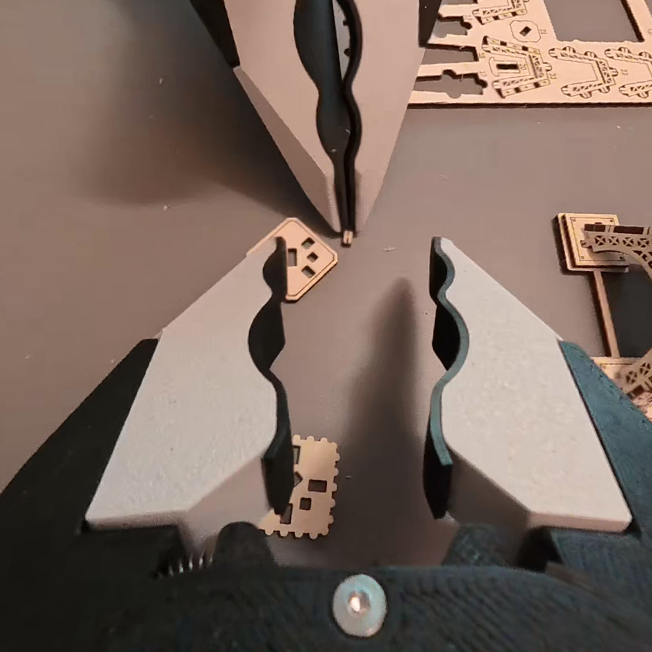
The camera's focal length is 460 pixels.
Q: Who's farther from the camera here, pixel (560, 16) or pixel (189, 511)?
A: pixel (560, 16)
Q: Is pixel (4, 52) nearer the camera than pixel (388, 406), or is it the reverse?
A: pixel (388, 406)
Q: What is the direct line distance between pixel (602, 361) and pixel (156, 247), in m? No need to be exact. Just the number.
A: 0.16
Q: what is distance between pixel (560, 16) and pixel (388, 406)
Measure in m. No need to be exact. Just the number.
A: 0.22
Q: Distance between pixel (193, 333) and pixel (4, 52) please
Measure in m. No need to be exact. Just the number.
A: 0.18
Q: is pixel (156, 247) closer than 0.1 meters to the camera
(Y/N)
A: N
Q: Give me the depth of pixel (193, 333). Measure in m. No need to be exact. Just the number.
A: 0.10
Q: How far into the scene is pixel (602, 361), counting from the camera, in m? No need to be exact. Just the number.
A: 0.16
